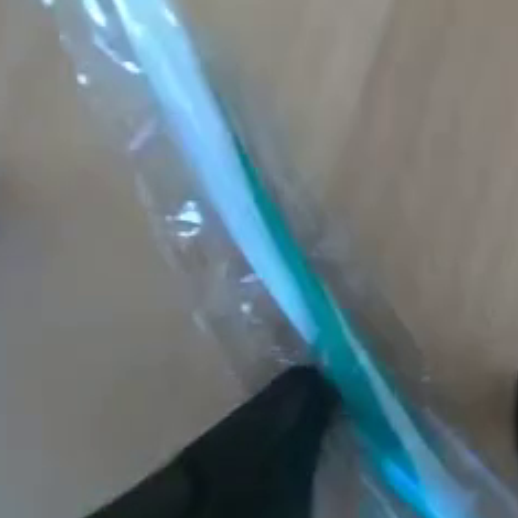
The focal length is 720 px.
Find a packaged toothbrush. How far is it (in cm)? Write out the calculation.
Position in the image: (283, 307)
Endpoints: (217, 336), (336, 257)
Size in pixels = √((336 - 217)² + (336 - 257)²) = 143 px
Physical size ≈ 2.1 cm
Depth = focal length · physical size / size in pixels = 720 · 2.1 / 143 = 10.6 cm
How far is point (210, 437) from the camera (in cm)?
7.9
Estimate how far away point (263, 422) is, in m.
0.083
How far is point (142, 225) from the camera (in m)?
0.102
